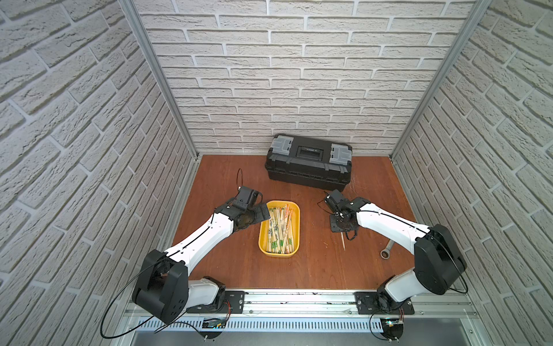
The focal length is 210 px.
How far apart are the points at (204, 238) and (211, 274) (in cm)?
40.8
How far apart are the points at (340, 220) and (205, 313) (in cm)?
57.3
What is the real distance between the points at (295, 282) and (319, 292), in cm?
9.5
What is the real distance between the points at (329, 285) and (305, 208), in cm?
34.7
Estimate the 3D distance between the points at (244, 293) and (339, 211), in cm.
46.7
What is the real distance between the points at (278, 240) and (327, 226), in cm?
23.5
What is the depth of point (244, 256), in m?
0.869
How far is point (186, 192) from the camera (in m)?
1.095
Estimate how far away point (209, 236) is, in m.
0.511
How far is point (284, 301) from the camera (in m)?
0.773
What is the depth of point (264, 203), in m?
0.805
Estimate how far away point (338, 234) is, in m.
0.926
